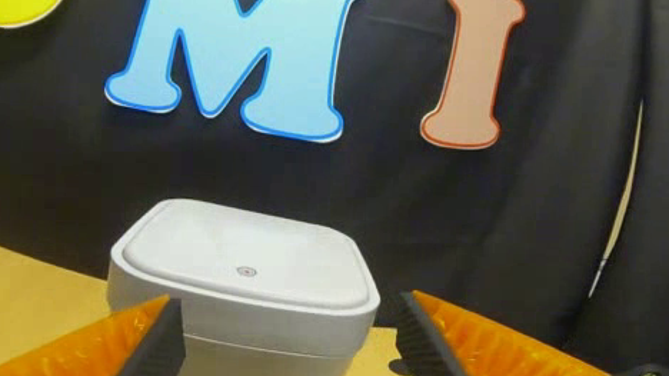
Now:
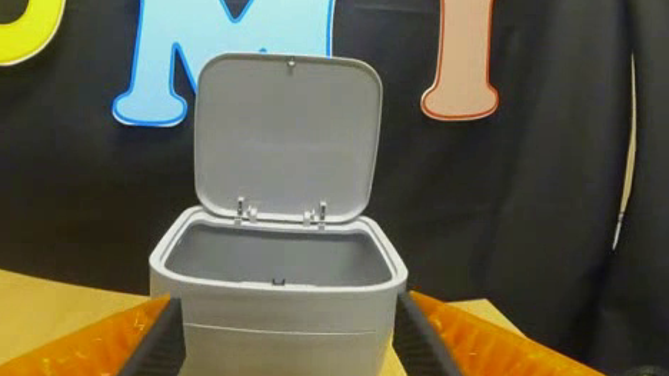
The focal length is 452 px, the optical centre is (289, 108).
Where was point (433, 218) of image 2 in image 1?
[414, 244]
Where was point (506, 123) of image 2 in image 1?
[504, 157]
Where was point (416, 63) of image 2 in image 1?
[421, 84]
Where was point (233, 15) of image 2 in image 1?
[243, 9]
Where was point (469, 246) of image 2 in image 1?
[446, 276]
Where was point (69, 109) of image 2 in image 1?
[62, 81]
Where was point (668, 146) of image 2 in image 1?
[661, 199]
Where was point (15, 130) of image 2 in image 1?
[3, 97]
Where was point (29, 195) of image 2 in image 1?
[7, 164]
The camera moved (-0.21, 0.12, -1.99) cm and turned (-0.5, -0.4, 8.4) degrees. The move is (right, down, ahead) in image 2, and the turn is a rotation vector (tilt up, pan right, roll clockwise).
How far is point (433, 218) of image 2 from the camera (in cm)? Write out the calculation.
Same point in image 1: (414, 244)
Lens distortion: too large to triangulate
Estimated depth ≈ 74.5 cm
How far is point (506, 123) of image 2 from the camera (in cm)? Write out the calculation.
Same point in image 1: (504, 157)
Lens distortion: too large to triangulate
Estimated depth ≈ 73.1 cm
